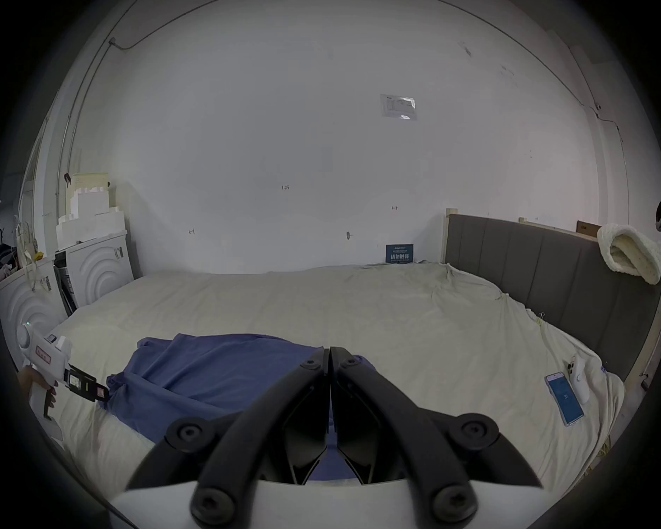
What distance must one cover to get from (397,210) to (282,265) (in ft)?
2.436

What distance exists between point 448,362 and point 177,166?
64.28 inches

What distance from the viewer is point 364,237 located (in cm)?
112.5

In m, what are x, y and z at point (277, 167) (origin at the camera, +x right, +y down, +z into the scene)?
(-0.294, -0.532, 1.001)

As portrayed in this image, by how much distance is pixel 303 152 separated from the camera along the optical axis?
98.3cm

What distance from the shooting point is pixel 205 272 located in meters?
1.147

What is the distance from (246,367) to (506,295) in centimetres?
85.2

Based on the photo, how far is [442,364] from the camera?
36.6 cm

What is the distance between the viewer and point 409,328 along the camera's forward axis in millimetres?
513

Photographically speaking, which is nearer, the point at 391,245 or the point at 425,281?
the point at 425,281

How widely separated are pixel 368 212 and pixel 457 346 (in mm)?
846

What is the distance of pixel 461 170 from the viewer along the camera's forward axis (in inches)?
39.91

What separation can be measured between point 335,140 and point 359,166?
19.7 centimetres

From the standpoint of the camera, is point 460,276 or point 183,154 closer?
point 460,276

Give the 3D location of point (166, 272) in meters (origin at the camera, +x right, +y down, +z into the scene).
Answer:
(-1.134, 0.059, 1.083)

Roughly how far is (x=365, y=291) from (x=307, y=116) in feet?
3.238

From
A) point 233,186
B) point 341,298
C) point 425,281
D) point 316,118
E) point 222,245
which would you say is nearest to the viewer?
point 341,298

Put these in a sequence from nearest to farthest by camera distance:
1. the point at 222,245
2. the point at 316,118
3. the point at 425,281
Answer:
the point at 425,281
the point at 316,118
the point at 222,245

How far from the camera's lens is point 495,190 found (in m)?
1.043

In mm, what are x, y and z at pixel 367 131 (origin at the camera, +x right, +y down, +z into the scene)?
(207, -748, 957)

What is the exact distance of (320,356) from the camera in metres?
0.099

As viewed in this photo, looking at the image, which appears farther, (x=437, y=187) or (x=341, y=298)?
(x=437, y=187)

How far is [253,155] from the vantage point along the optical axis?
97.3 cm
